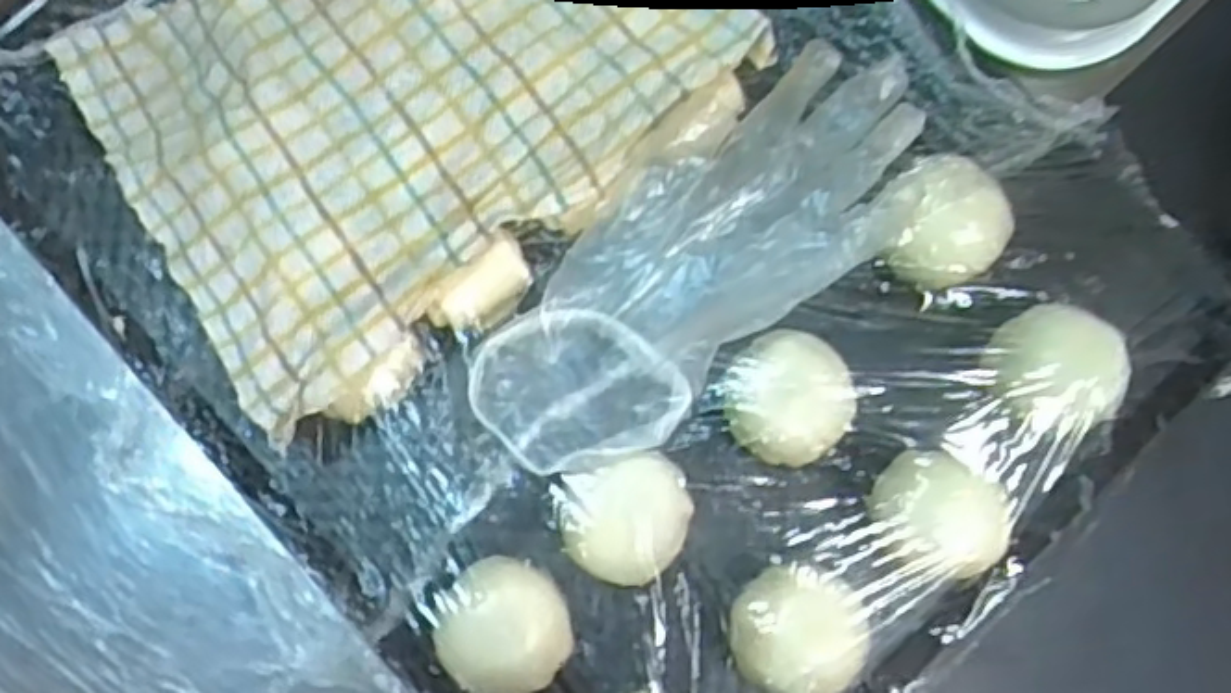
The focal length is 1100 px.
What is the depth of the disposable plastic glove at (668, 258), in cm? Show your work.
Opposite edges: (499, 440), (906, 73)
Actual span ≈ 20.7 cm
Span in the image = sqrt((906 - 499)^2 + (440 - 73)^2) = 548 px
Depth = focal length * actual span / span in the image = 1100 * 20.7 / 548 = 41.6 cm
